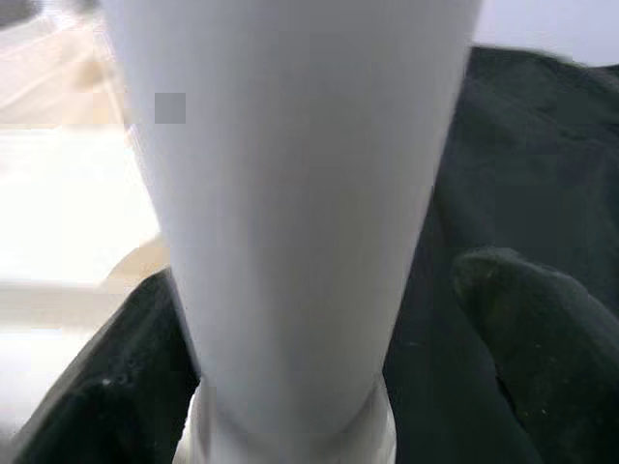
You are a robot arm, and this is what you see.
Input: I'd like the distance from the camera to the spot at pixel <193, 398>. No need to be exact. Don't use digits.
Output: Eight centimetres.
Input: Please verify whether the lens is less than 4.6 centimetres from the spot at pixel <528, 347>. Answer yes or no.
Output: No.
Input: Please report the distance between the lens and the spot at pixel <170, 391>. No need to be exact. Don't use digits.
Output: Seven centimetres.
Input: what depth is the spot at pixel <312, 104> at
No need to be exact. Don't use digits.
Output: Four centimetres.
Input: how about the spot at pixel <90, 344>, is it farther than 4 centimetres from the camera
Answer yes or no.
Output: Yes.
